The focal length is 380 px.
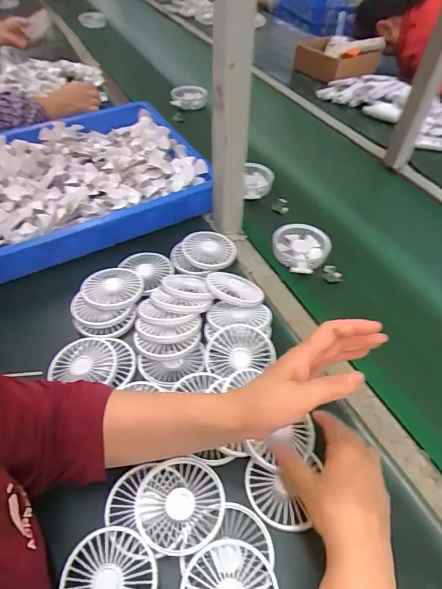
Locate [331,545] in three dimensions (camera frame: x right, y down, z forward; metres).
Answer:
(0.085, 0.194, 0.294)

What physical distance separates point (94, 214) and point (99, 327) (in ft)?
0.665

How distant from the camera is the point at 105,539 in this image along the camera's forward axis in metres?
0.376

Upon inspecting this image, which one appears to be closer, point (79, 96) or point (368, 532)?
point (368, 532)

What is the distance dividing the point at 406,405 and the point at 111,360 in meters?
0.400

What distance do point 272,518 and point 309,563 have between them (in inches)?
2.00

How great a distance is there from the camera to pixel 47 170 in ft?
2.528

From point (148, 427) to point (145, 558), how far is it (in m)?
0.127

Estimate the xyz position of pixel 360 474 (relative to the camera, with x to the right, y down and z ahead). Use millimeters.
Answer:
(120, 155, 328)

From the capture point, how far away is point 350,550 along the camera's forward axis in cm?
28.7

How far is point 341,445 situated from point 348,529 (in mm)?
72

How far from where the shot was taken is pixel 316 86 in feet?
3.656

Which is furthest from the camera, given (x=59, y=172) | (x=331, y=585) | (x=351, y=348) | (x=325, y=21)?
(x=325, y=21)

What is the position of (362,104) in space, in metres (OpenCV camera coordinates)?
(0.379, -0.512, 1.023)

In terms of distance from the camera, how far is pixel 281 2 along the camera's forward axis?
7.087ft

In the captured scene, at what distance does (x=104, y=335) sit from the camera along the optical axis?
53.8cm

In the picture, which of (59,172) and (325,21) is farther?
(325,21)

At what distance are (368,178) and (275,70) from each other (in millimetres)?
660

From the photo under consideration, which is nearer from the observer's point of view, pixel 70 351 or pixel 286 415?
pixel 286 415

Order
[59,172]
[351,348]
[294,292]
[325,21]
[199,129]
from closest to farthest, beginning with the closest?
[351,348]
[294,292]
[59,172]
[199,129]
[325,21]

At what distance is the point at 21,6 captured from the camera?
2.031 metres

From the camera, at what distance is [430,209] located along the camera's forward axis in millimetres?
757

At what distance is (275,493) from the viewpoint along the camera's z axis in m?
0.404
